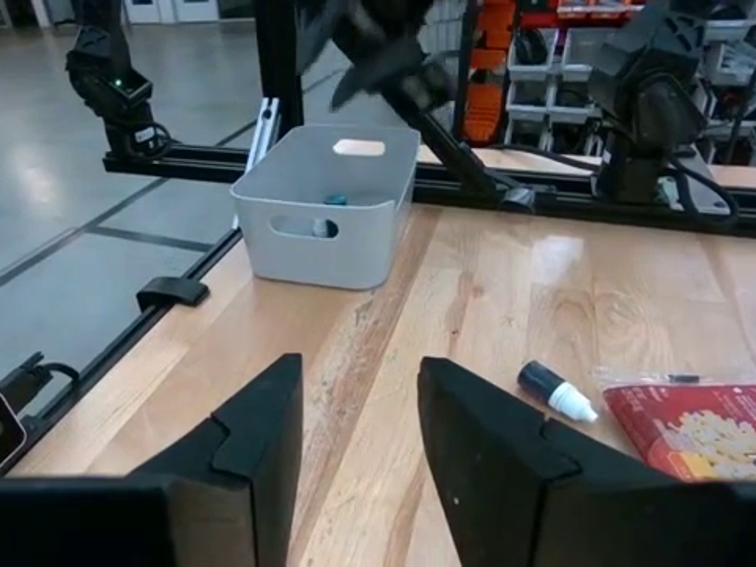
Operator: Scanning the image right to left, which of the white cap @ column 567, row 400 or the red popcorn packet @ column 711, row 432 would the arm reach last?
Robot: The white cap.
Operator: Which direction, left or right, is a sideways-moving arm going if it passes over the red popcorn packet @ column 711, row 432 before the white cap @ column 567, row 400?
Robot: Left.
